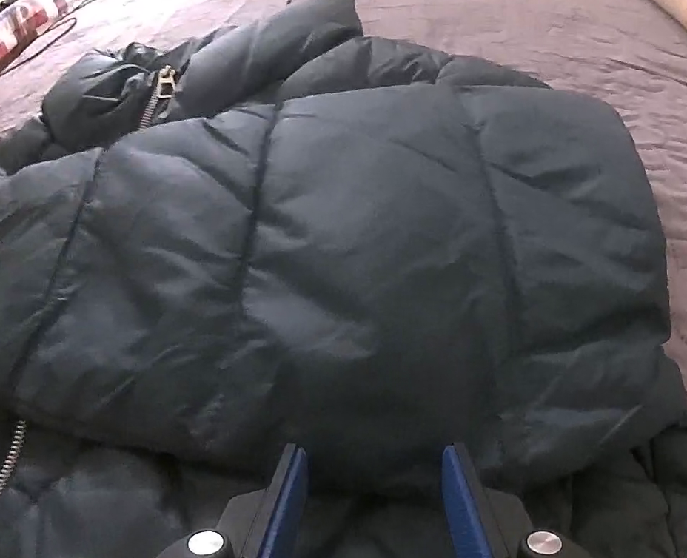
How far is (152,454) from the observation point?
0.446 ft

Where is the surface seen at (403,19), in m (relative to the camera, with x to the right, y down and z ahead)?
(0.048, -0.233, 0.360)

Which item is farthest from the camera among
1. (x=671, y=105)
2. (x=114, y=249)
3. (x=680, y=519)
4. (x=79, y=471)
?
(x=671, y=105)

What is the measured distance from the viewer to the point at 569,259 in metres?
0.139

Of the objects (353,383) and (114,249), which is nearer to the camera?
(353,383)

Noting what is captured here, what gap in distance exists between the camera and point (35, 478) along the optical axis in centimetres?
13.4

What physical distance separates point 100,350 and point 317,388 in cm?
8.6

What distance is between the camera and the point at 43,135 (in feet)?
0.918

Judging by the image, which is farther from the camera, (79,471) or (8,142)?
(8,142)

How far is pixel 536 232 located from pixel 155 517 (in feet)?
0.513

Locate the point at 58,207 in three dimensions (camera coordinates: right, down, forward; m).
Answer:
(-0.148, -0.042, 0.204)

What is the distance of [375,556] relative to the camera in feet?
0.356

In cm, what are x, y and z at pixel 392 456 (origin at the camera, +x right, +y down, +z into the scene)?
(1.3, 4.9, 11.9)

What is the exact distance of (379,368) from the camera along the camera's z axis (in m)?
0.128

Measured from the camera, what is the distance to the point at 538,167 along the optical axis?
6.47 inches

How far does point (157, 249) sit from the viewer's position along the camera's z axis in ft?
0.563

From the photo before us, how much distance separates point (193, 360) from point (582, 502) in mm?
131

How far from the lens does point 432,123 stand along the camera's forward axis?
0.617ft

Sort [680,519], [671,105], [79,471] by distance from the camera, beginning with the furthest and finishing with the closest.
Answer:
[671,105] > [79,471] > [680,519]

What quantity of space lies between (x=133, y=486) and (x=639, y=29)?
1.766 feet

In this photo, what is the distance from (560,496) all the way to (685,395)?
2.25 inches

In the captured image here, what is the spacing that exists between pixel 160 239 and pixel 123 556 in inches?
4.65

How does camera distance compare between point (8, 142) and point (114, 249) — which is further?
point (8, 142)
